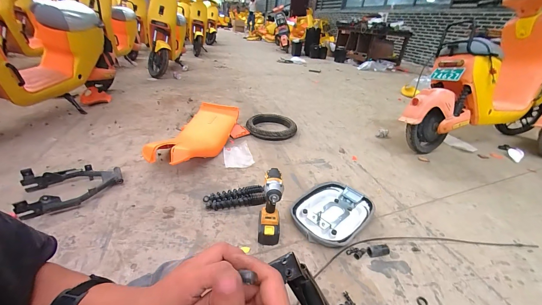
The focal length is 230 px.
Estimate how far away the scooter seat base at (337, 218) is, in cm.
100.6
